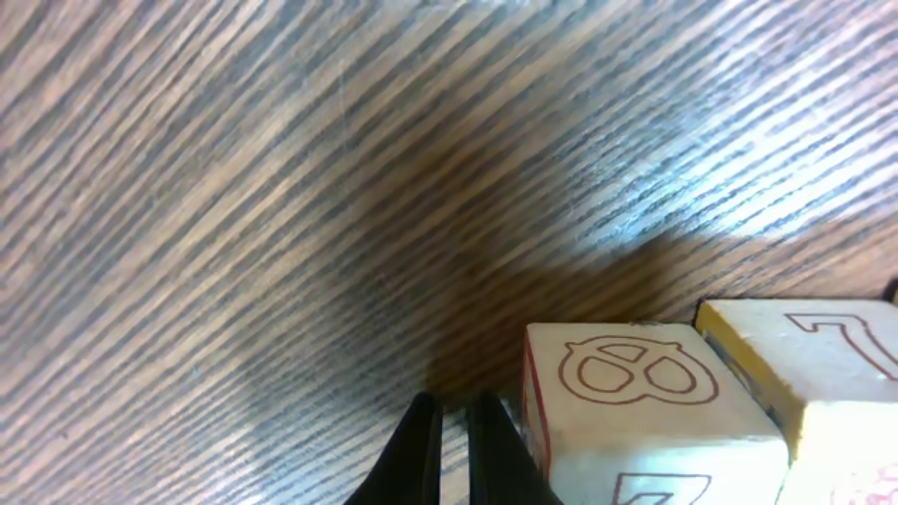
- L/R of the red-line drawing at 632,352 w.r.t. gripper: right
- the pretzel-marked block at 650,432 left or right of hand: right
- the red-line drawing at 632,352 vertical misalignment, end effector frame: 1.0 inches up
